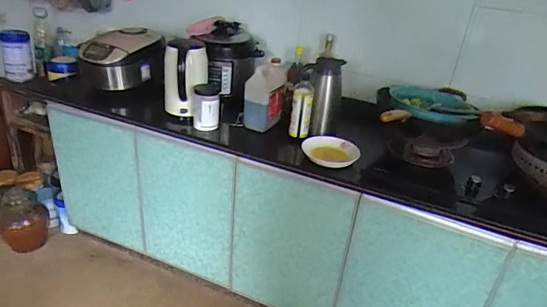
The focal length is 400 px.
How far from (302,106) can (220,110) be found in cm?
28.6

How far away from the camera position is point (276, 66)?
134.2 centimetres

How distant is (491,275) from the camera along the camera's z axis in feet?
3.61

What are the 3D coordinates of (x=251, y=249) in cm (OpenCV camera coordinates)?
(-8.0, 34.9, 145.2)

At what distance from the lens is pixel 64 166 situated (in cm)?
163.8

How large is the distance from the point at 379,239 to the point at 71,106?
1181mm

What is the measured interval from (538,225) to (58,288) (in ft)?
6.07

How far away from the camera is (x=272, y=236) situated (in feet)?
4.58

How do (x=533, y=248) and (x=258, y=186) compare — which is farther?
(x=258, y=186)

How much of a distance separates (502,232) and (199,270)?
1.08m

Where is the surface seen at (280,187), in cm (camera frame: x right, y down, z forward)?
(2.2, 11.0, 128.9)

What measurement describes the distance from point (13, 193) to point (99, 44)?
74.7 cm

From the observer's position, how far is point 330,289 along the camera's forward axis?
1.37 m

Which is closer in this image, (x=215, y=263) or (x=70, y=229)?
(x=215, y=263)

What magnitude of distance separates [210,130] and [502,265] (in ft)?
3.14

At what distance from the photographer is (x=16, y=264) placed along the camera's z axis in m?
1.80

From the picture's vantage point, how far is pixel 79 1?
1.66 m

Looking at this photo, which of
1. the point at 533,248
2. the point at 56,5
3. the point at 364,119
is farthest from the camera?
the point at 56,5

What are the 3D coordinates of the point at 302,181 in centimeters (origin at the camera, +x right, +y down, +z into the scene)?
(8.9, 8.9, 124.3)

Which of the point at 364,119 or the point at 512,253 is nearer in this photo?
the point at 512,253

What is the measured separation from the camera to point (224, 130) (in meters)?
1.43

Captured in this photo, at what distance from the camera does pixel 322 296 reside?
4.574 feet

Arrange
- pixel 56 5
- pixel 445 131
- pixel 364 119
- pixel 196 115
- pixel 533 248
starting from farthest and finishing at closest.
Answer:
1. pixel 56 5
2. pixel 364 119
3. pixel 196 115
4. pixel 445 131
5. pixel 533 248
